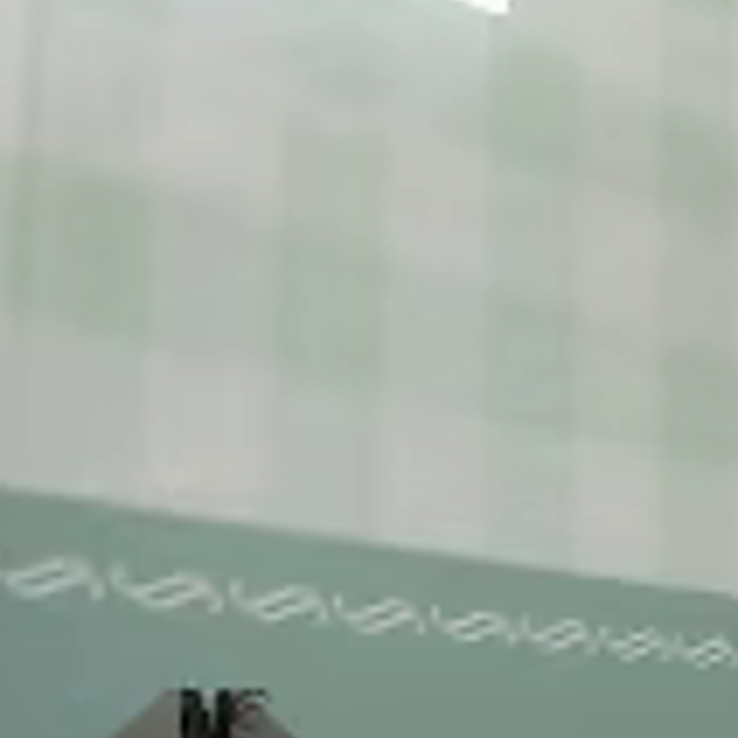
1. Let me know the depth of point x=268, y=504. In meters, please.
Estimated at 0.432 m.
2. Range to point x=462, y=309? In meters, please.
Somewhere near 0.494 m.
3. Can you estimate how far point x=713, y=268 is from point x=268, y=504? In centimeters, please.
~21.6 cm
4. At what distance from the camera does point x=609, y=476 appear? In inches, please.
20.7 in or so.
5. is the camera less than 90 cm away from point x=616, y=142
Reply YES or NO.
YES
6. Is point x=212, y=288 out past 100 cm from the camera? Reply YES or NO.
NO
